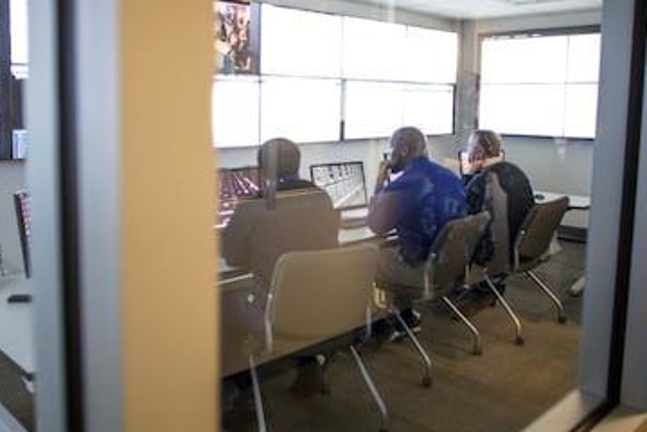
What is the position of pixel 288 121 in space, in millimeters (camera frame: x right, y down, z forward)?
(-136, -360, 2251)

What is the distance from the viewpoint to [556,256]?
4.44 m

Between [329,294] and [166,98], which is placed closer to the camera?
[166,98]

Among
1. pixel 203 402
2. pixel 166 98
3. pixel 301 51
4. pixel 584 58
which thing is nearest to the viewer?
pixel 166 98

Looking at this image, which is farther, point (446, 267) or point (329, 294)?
point (446, 267)

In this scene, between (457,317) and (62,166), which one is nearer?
(62,166)

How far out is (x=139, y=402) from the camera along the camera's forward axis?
46 cm

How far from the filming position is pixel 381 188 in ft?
10.5

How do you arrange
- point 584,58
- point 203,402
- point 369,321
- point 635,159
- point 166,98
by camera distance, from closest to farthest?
1. point 166,98
2. point 203,402
3. point 635,159
4. point 584,58
5. point 369,321

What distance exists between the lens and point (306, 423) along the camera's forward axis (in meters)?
2.58

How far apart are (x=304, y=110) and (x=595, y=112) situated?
44.4 inches

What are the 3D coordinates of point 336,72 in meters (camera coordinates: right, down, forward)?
(0.05, -0.61, 2.52)

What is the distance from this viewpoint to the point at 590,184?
1.45 m

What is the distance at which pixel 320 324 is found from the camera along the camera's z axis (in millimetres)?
2436

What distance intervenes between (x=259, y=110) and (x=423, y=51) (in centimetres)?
224

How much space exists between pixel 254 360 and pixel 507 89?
3.14 metres

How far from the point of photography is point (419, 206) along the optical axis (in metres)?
3.13

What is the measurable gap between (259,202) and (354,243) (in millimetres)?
454

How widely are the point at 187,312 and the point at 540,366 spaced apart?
3100 mm

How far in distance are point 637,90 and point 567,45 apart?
277 cm

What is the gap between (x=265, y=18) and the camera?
1915 millimetres

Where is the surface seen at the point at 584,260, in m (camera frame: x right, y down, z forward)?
(0.61, 0.10, 1.50)

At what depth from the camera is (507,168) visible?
406 centimetres
